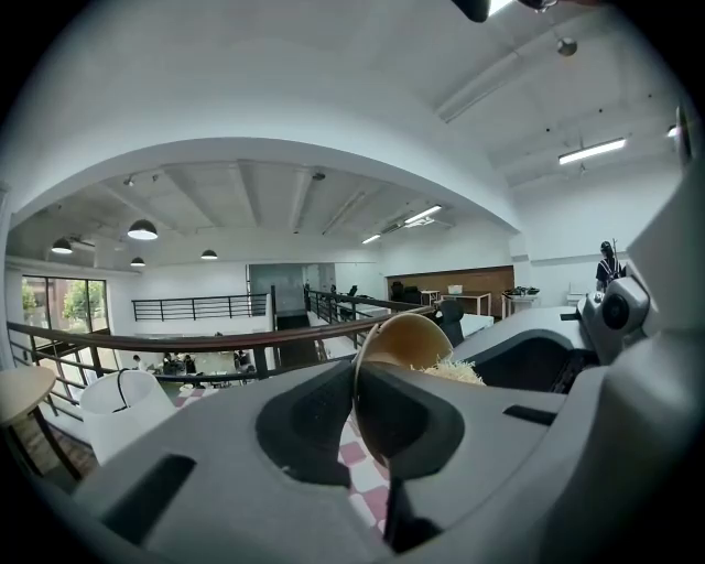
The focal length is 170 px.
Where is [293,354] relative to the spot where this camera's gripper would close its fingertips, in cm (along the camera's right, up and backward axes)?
(-191.7, -243.2, -493.4)

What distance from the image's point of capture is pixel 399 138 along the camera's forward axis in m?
1.224

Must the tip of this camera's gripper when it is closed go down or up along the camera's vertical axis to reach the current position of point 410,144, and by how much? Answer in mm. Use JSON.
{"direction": "up", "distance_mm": 1325}

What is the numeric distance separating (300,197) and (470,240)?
483.8 centimetres

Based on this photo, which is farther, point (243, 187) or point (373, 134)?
point (243, 187)

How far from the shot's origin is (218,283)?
5.221 meters

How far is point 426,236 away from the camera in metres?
5.514

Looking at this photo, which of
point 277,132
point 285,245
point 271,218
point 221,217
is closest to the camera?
point 277,132

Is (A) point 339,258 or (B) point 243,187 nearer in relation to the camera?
(B) point 243,187

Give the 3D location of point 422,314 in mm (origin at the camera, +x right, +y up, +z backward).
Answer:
(563, -283, -1245)

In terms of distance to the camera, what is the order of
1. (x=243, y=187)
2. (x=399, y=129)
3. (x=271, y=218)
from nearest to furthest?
(x=399, y=129)
(x=243, y=187)
(x=271, y=218)

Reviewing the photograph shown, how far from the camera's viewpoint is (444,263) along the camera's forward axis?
4.947 m

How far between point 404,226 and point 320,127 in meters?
4.118

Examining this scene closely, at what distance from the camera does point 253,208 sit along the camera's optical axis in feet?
14.400

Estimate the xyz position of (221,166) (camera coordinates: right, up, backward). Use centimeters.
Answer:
(-254.9, 221.1, -240.2)

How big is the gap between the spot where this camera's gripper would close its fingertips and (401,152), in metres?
1.652

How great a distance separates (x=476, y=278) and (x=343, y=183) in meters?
4.368

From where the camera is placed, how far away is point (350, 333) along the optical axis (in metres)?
1.010

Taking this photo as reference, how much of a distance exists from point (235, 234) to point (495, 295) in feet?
28.138

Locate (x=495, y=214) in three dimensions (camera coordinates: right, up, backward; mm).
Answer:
(2210, 998, -1993)

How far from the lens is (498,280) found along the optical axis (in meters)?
3.492

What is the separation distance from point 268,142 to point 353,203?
12.434 ft

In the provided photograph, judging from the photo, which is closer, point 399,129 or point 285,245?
point 399,129

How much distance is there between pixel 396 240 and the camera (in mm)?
6849

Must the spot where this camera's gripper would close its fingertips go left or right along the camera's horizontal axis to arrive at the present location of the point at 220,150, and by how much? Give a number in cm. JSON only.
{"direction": "left", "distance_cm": 85.7}

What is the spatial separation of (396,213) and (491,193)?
10.897 ft

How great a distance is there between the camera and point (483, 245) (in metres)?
3.808
